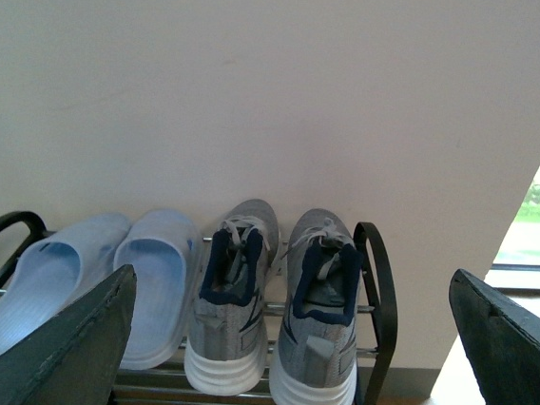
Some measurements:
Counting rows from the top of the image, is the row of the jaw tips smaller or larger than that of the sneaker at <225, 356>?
smaller
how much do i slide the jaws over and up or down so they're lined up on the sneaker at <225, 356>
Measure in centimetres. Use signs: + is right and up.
-4.1, -22.3
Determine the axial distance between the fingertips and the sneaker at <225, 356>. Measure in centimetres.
14.2
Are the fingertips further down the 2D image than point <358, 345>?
no
